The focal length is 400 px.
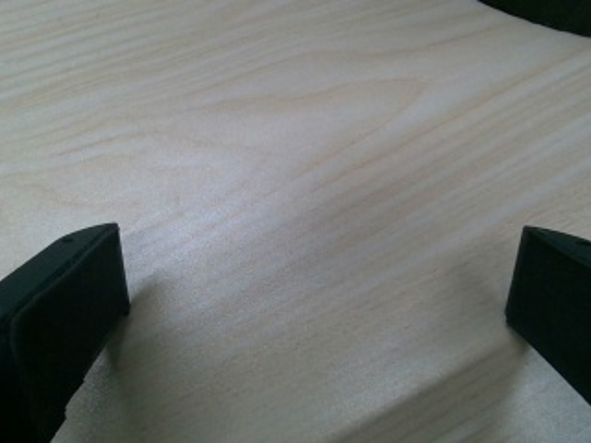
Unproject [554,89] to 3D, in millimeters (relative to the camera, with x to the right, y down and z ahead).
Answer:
(84, -43, 131)

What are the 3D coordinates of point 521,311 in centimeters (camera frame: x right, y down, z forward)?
(4.9, 1.9, 8.8)

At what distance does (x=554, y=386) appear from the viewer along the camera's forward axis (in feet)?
0.303

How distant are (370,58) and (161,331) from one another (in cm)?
10.7

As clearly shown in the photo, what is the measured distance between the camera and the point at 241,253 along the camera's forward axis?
0.103 meters

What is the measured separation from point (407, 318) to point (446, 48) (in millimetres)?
95

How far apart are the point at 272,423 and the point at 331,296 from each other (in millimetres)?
32

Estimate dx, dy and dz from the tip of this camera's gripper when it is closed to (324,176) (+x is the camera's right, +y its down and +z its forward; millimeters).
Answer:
(3, -20, 0)

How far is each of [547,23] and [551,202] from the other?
0.073 metres

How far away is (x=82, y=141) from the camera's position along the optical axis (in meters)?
0.117

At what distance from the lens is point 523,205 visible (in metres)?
0.112

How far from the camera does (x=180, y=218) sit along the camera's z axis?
107 millimetres

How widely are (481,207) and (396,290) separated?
3.5 centimetres

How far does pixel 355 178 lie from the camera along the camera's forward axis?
0.114 m

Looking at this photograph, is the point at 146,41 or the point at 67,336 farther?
the point at 146,41

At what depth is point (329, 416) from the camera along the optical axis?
88 millimetres

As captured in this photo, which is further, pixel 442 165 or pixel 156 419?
pixel 442 165

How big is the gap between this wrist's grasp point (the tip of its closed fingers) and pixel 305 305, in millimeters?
21

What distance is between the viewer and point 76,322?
0.221 feet

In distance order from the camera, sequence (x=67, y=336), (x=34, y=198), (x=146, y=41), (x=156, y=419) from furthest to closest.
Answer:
(x=146, y=41) → (x=34, y=198) → (x=156, y=419) → (x=67, y=336)

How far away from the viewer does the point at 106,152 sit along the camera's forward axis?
0.379 ft

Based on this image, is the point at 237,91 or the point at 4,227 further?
the point at 237,91

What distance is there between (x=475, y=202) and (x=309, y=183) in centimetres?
4.6

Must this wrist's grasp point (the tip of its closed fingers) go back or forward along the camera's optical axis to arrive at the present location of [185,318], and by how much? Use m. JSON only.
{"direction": "back", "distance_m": 0.018}

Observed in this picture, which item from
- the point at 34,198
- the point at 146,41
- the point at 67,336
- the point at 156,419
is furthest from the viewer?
the point at 146,41

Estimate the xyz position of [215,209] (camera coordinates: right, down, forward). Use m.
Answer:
(-0.022, -0.003, 0.108)

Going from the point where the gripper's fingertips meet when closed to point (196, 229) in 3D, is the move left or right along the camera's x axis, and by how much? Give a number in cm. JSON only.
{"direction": "left", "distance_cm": 3.1}
